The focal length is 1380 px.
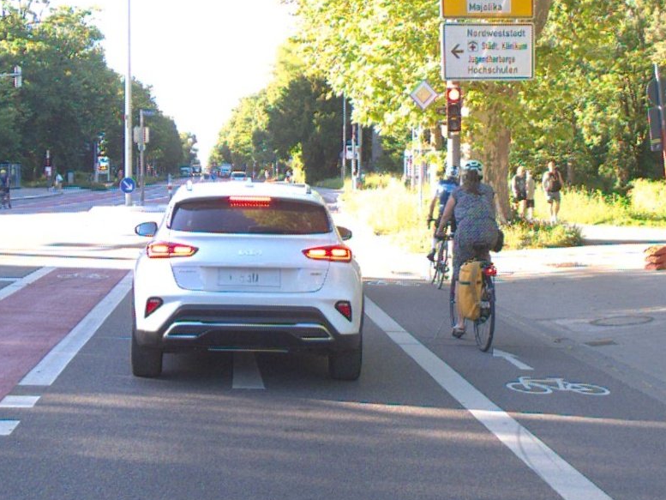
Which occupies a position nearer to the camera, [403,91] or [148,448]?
[148,448]

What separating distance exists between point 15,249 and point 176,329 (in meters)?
18.3

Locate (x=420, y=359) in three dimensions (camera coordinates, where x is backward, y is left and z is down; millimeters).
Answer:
(-12276, -765, 914)

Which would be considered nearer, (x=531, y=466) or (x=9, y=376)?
(x=531, y=466)

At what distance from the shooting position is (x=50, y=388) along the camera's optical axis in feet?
33.3

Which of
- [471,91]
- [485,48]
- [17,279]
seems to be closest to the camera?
[17,279]

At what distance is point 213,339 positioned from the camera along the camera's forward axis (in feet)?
33.5

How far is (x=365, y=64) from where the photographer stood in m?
29.1

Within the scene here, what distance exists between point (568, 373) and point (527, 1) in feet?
52.6

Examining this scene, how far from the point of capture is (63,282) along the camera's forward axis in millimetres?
19611

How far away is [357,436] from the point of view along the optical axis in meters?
8.53

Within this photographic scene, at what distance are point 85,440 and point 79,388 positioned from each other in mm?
1996

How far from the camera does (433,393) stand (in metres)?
10.5

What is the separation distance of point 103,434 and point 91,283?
37.7ft

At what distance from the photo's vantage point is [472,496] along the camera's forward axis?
696 cm

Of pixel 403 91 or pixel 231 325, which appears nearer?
pixel 231 325

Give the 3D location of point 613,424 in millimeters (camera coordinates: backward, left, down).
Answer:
(-9300, -1844, 1095)

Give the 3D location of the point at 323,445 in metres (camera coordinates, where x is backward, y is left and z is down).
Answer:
(-8.27, 0.06, 1.10)

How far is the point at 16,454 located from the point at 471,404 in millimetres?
3493

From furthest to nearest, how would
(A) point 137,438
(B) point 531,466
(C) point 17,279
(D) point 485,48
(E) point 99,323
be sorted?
(D) point 485,48, (C) point 17,279, (E) point 99,323, (A) point 137,438, (B) point 531,466

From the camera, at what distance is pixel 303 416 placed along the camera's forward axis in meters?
9.19

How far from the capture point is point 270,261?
10247 millimetres

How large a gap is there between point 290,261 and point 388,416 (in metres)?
1.56
